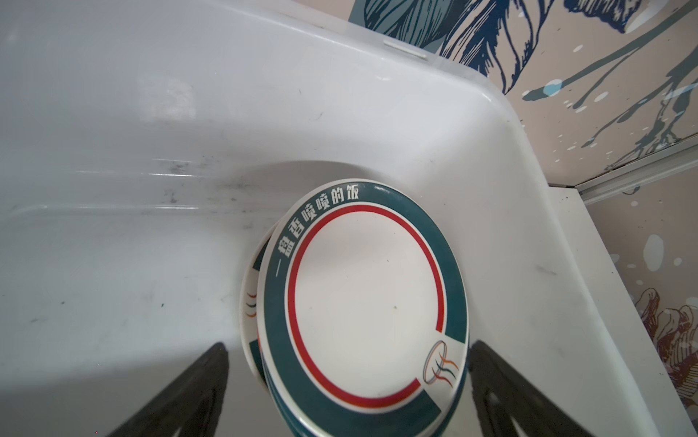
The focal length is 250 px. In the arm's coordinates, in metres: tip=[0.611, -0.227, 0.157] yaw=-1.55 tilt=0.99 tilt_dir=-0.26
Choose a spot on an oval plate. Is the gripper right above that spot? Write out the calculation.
Oval plate: pixel (362, 308)
Spot straight below the gripper: (296, 352)
Gap right in the picture ≈ 0.052 m
Gap up in the picture ≈ 0.028 m
Picture right, in the arm's axes = (cos(yaw), sin(yaw)) = (cos(-1.55), sin(-1.55)) = (0.021, -1.000)
Picture up, in the arm's axes = (-sin(yaw), cos(yaw)) = (1.000, 0.021)
Move = gap right · picture right + gap up · picture up = 0.052 · (0.021, -1.000) + 0.028 · (1.000, 0.021) = (0.029, -0.051) m
Target = tip + move = (0.611, -0.227) + (0.029, -0.051) = (0.640, -0.278) m
Length of the move = √(0.029² + (-0.051)²) = 0.059 m
Lined up (within 0.02 m)? 0.059 ≥ 0.02, so no
